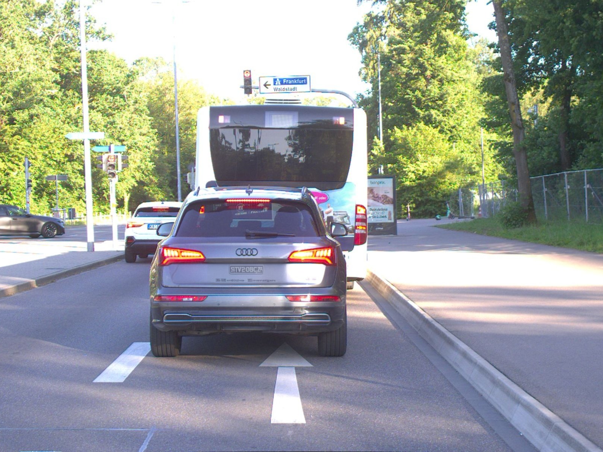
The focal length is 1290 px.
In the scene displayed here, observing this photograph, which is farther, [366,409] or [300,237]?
[300,237]

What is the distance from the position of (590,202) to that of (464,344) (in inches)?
1475

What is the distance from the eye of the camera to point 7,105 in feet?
245

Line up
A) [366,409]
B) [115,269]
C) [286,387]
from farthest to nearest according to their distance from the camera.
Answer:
1. [115,269]
2. [286,387]
3. [366,409]

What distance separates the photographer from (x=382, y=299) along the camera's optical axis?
19515 millimetres

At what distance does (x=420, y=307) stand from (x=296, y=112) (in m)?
3.75

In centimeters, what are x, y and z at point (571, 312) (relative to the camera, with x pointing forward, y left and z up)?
(1469, -307, -98)

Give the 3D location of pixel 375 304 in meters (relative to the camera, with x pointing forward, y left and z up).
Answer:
(18.75, -1.08, -1.13)

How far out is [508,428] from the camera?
8.69 m

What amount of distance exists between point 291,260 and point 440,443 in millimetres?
3732

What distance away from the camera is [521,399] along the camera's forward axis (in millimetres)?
9128

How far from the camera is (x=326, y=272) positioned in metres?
11.7

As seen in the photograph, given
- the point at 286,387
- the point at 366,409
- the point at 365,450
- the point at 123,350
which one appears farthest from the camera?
the point at 123,350

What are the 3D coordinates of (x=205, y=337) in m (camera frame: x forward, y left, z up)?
(12.23, 0.91, -1.05)

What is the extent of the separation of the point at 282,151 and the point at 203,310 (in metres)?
7.34

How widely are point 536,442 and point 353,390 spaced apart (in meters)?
2.36

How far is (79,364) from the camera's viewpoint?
468 inches

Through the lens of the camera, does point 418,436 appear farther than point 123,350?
No

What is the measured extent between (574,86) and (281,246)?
4244 centimetres

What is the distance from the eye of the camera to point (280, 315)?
11540mm

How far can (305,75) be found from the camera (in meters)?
43.2

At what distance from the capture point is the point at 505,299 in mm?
16748

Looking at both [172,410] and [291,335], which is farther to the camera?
[291,335]
